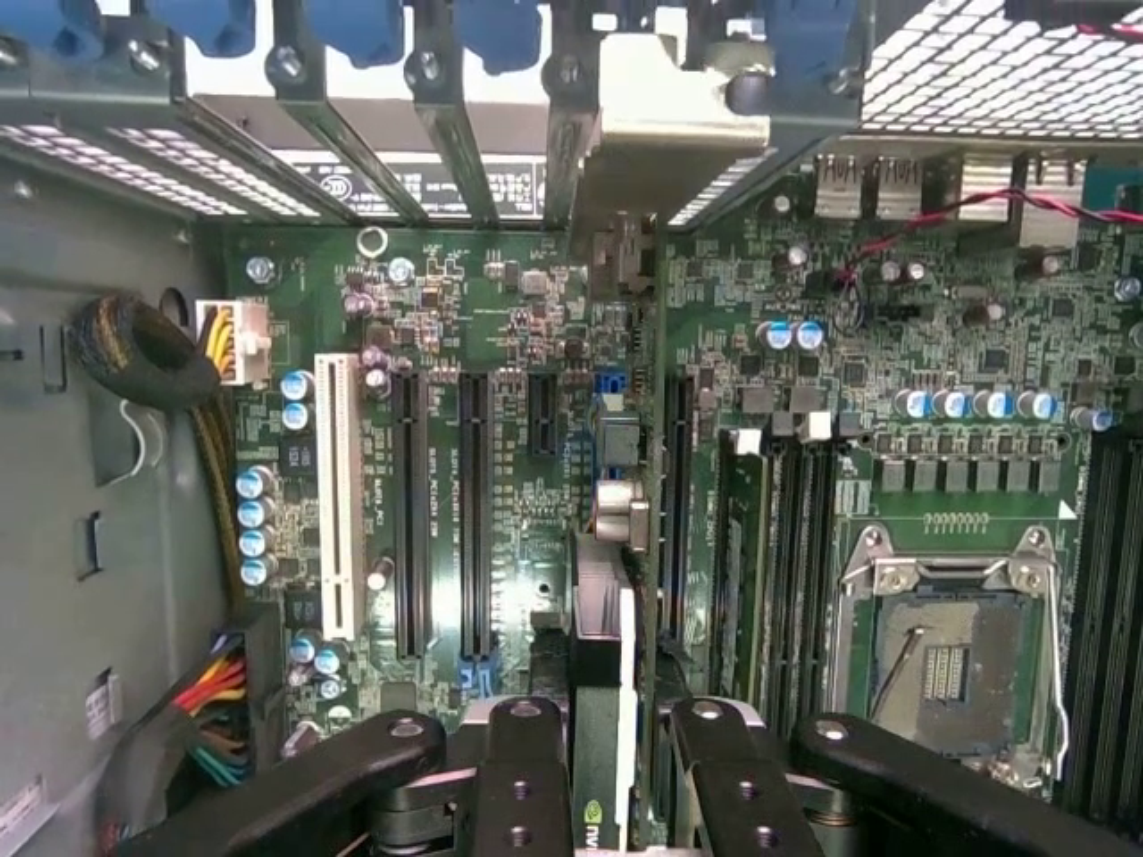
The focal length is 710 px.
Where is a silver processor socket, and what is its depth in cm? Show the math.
Position in the image: (940, 661)
Endpoints: (835, 649), (1058, 651)
Apparent span = sqrt((1058 - 835)^2 + (651 - 649)^2) = 223 px
Real span: about 7.7 cm
Depth = focal length * real span / apparent span = 710 * 7.7 / 223 = 24.5 cm
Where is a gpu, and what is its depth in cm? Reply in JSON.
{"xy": [606, 616], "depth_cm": 12.7}
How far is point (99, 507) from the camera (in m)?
0.162
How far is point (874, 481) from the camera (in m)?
0.226
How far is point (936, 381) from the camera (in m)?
0.223
